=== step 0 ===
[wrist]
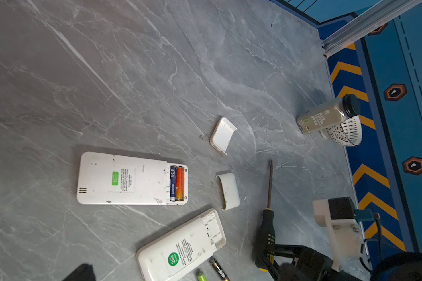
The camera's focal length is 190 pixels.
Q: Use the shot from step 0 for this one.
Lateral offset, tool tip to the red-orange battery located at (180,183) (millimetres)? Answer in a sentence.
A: The side offset from the fingertips to the red-orange battery located at (180,183) works out to 7 mm left.
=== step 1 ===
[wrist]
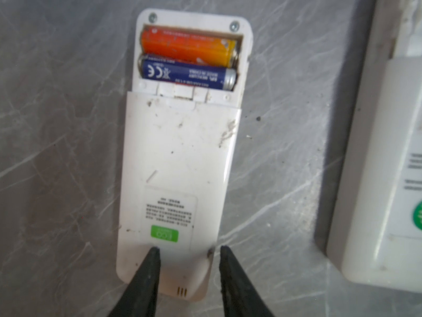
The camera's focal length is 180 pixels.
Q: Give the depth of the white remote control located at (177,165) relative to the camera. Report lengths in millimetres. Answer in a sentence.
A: The depth of the white remote control located at (177,165) is 87 mm.
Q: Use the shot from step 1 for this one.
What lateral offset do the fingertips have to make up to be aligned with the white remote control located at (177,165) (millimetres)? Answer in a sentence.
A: The left/right gap between the gripper fingers and the white remote control located at (177,165) measures 6 mm left.
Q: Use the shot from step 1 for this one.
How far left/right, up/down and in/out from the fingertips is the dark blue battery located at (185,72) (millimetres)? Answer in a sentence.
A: For the tool tip to get to the dark blue battery located at (185,72), move it 1 mm left, 83 mm up and 27 mm forward.
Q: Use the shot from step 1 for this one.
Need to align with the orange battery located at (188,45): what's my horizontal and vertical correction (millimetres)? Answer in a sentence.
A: Aiming the tool tip at the orange battery located at (188,45) without moving forward requires 0 mm left and 93 mm up.
